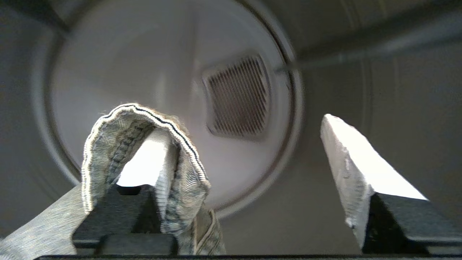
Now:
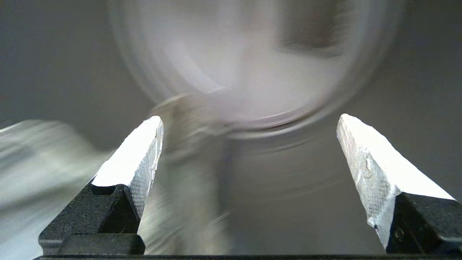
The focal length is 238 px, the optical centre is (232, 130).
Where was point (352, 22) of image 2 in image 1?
[272, 112]
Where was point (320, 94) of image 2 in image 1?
[252, 175]
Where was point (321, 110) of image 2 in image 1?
[254, 191]
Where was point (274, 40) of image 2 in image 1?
[205, 127]
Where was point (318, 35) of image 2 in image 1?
[244, 122]
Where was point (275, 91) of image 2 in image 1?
[208, 175]
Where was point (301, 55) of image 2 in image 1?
[230, 140]
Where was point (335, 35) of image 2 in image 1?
[259, 122]
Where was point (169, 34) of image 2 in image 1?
[93, 120]
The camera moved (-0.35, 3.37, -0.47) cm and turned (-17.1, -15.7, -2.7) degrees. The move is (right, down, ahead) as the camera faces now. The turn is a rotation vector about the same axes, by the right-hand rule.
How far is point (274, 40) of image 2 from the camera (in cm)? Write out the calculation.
Same point in image 1: (205, 127)
Lens distortion: small
With the camera's turn undone = (205, 127) rotated by (17.1, 15.7, 2.7) degrees = (273, 53)
Parallax in y = 53 − 40 = 13 px
Pixels from centre = 53 − 130 = -77 px
Depth = (focal length × move down − pixels from centre × move ahead) / parallax = (238 × 3.37 − (-77) × (-0.47)) / 13 = (802.06 − 36.19) / 13 = 765.87 / 13 = 58.9 cm
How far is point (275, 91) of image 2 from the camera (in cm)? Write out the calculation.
Same point in image 1: (208, 175)
Lens distortion: small
With the camera's turn undone = (208, 175) rotated by (17.1, 15.7, 2.7) degrees = (274, 103)
Parallax in y = 103 − 91 = 12 px
Pixels from centre = 103 − 130 = -27 px
Depth = (focal length × move down − pixels from centre × move ahead) / parallax = (238 × 3.37 − (-27) × (-0.47)) / 12 = (802.06 − 12.69) / 12 = 789.37 / 12 = 65.8 cm
